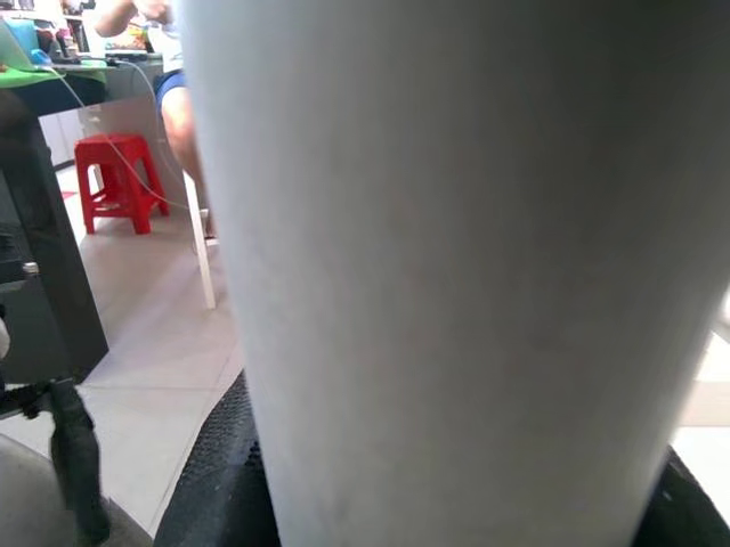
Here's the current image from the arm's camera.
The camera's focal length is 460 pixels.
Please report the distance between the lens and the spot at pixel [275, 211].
Approx. 2.5 in
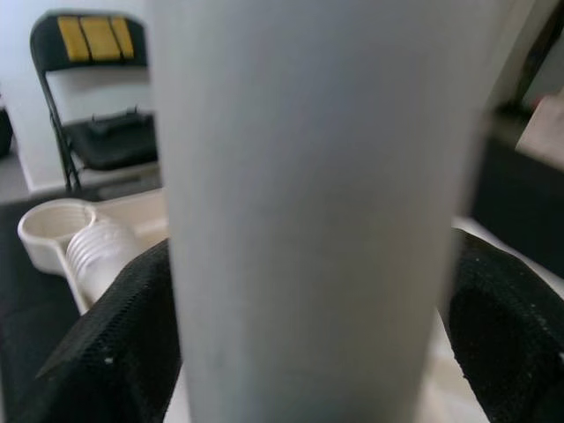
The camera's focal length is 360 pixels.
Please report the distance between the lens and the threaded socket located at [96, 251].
Approx. 9.6 in
